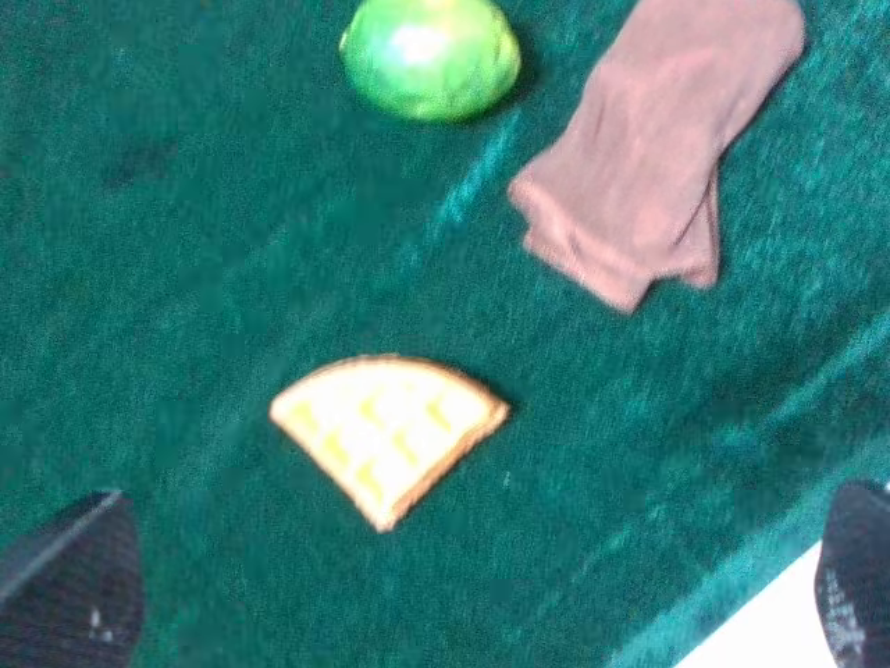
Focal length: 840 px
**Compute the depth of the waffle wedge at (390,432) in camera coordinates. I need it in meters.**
It's 0.413 meters away.

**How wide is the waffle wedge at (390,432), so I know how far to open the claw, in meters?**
Probably around 0.078 meters.

